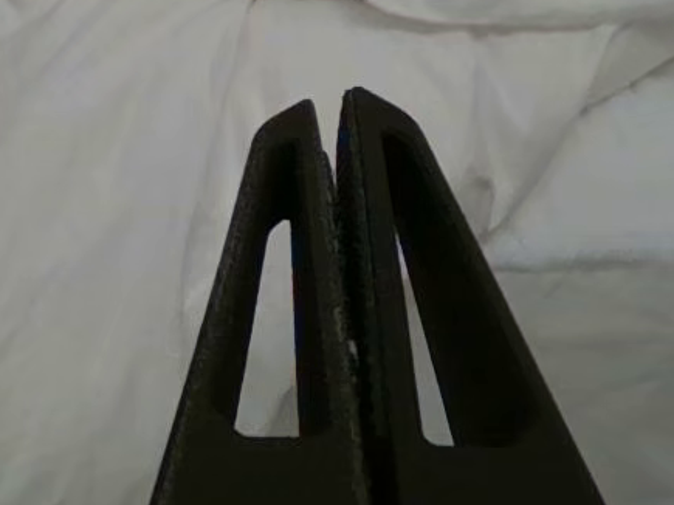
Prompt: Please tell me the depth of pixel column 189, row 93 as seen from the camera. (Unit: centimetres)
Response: Around 48.3 centimetres

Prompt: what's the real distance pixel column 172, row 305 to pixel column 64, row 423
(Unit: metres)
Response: Around 0.069 metres

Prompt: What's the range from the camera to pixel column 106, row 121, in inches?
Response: Around 18.2 inches

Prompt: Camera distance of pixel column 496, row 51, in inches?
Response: Around 21.9 inches

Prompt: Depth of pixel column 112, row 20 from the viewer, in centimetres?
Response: Around 49.7 centimetres

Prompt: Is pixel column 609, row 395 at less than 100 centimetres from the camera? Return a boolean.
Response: True

